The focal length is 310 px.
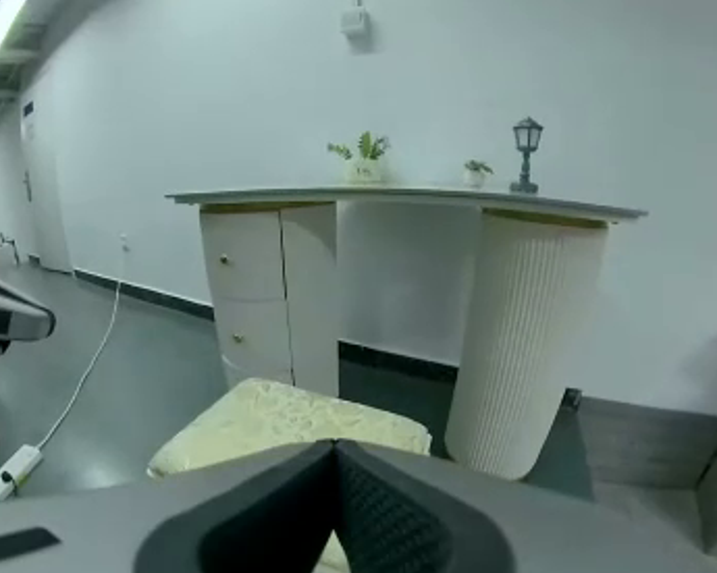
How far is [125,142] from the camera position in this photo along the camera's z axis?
132.1cm

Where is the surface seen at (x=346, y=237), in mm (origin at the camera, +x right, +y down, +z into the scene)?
(-40, -163, 1035)

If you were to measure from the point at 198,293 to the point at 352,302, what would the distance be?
2.921 feet

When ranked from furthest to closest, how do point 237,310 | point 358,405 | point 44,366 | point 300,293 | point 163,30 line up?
point 44,366
point 163,30
point 300,293
point 237,310
point 358,405

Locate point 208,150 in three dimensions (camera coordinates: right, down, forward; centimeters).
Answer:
(-61.8, -57.3, 116.5)

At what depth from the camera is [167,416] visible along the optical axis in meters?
1.052

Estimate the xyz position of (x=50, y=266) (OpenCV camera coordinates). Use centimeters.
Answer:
(-280.9, -18.6, 213.0)

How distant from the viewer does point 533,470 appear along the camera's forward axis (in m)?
0.862

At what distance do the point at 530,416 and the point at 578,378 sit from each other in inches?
17.10

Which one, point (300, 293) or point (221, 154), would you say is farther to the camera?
point (221, 154)

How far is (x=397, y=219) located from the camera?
957 millimetres

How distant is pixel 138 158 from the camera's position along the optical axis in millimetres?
1324

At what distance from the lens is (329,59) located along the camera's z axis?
0.897 metres

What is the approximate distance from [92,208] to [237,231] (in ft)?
5.737

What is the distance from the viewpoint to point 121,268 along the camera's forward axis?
1661 mm

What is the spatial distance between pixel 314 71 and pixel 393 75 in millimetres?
272

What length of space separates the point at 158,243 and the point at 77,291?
5.283ft

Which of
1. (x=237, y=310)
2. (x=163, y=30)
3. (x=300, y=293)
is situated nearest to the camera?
(x=237, y=310)

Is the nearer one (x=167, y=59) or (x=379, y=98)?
(x=379, y=98)

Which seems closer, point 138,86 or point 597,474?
point 597,474

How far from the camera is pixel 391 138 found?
0.929m

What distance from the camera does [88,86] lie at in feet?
4.263

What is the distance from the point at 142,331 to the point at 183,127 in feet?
3.939
